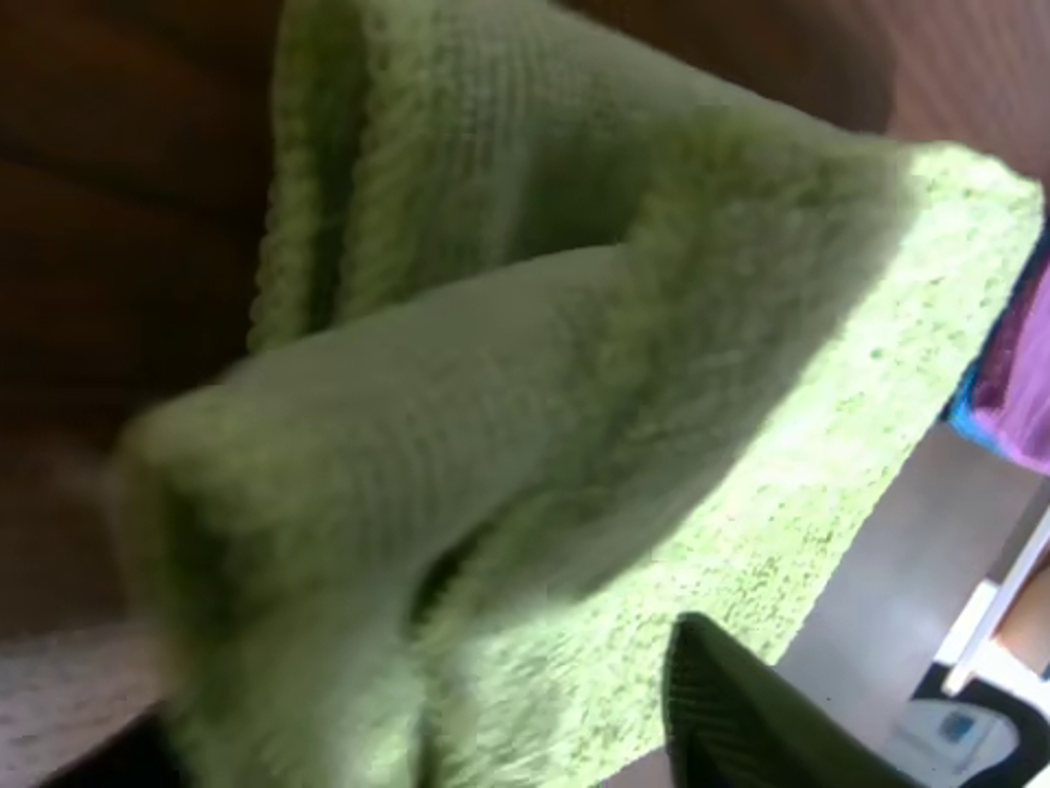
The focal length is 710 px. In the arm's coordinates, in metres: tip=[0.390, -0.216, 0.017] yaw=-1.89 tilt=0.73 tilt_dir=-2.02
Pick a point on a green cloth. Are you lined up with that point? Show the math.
Green cloth: pixel (609, 438)
Where the gripper would land, going straight down: (475, 646)
Gap right in the picture: about 0.014 m
Gap up in the picture: about 0.031 m
Picture right, in the arm's axes = (cos(yaw), sin(yaw)) = (cos(-1.89), sin(-1.89)) = (-0.314, -0.949)
Picture up, in the arm's axes = (-sin(yaw), cos(yaw)) = (0.949, -0.314)
Move = gap right * picture right + gap up * picture up = 0.014 * (-0.314, -0.949) + 0.031 * (0.949, -0.314) = (0.025, -0.023) m
New position = tip + move = (0.390, -0.216) + (0.025, -0.023) = (0.415, -0.239) m
Length of the move = sqrt(0.025^2 + (-0.023)^2) = 0.034 m
Lined up (within 0.02 m)? 0.034 >= 0.02, so no
